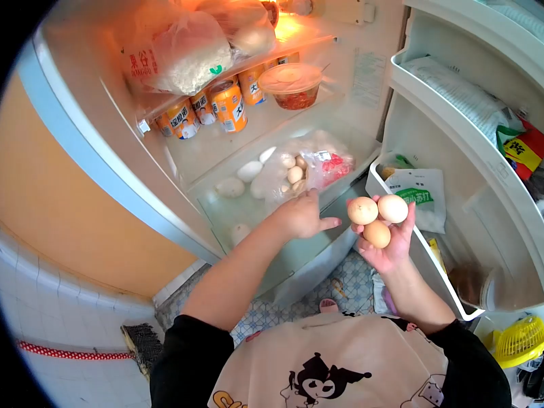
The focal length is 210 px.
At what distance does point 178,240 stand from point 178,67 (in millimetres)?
251

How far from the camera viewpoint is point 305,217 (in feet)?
1.07

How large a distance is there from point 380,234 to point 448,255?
0.848ft

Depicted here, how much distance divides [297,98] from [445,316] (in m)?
0.54

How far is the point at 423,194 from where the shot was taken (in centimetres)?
34.9

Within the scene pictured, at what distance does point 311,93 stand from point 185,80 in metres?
0.30

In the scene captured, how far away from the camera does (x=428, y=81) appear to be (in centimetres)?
17.6

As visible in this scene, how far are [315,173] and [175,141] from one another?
0.36 m

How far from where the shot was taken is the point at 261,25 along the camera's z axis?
0.860 ft

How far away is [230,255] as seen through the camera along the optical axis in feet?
0.95

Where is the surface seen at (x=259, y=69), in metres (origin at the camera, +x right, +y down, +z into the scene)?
(-0.041, -0.320, 0.428)

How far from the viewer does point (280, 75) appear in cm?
41.2

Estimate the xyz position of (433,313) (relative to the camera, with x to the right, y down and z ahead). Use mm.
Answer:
(270, 194, 244)

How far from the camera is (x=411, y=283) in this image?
0.28 metres

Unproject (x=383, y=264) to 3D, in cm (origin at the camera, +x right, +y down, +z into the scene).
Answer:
(18.1, 10.2, 30.2)

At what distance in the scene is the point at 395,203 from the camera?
266 millimetres

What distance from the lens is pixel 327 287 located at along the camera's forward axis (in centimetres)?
128.6
